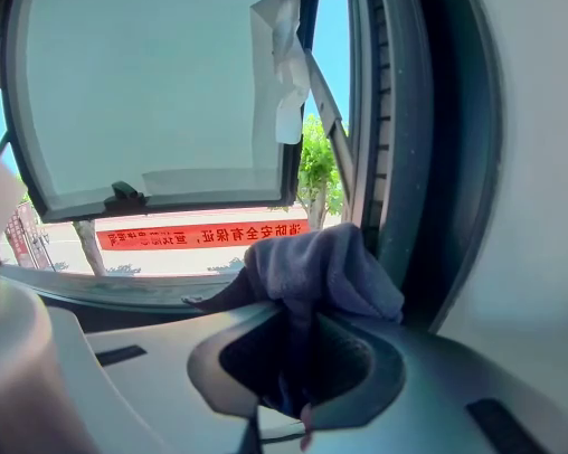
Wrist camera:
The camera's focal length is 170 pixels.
the surface at (x=384, y=251) depth (from camera) (inches): 3.3
the surface at (x=227, y=91) ↔ the surface at (x=281, y=189) distance (inches): 8.9
the surface at (x=164, y=100) to the surface at (x=333, y=247) straight line (inches): 15.3
farther one between the surface at (x=277, y=296) and the surface at (x=281, y=189): surface at (x=281, y=189)
front-most of the surface at (x=406, y=219), the surface at (x=164, y=100): surface at (x=406, y=219)
